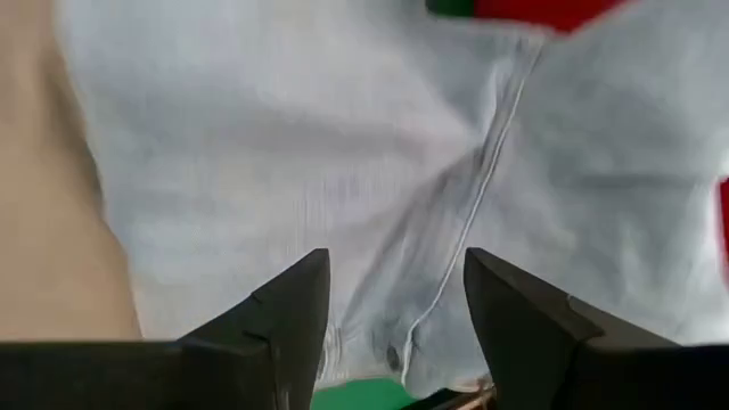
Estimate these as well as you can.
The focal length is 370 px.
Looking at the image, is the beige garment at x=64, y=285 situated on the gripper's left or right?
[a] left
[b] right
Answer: [a] left
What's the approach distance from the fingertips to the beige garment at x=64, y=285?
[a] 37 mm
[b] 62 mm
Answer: [b] 62 mm
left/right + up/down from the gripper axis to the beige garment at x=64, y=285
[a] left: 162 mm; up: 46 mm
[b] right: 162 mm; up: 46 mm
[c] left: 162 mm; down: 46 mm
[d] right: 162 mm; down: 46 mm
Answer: [c] left: 162 mm; down: 46 mm
